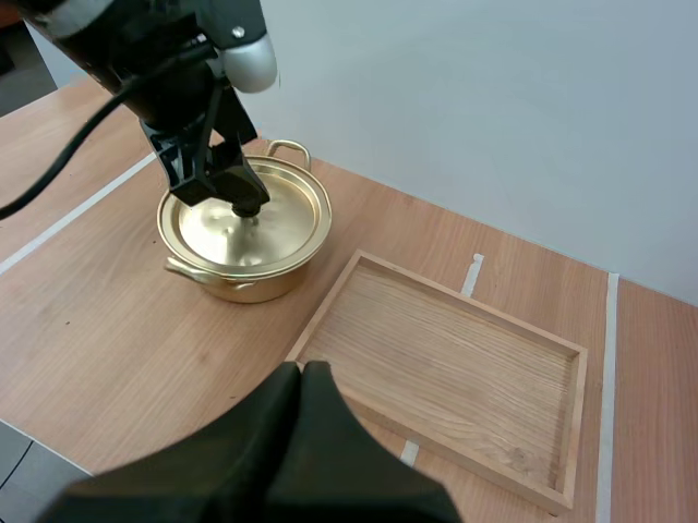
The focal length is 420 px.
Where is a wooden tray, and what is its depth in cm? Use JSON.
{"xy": [473, 384], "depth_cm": 39.9}
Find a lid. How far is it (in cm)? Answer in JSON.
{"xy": [224, 244], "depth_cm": 39.0}
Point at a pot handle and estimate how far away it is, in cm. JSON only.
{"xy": [275, 144], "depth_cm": 47.3}
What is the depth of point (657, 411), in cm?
41.1
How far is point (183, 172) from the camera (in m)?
0.279
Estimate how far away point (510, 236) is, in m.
0.544
